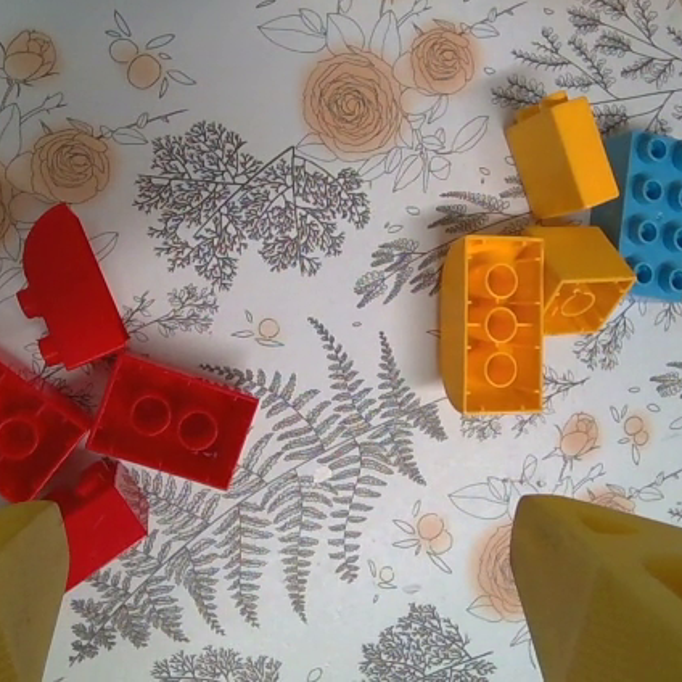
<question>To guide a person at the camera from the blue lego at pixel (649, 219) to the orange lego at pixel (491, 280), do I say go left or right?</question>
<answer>left</answer>
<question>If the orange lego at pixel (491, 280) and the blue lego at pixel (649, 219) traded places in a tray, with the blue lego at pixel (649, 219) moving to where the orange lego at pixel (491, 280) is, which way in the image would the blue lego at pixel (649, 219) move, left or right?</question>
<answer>left</answer>
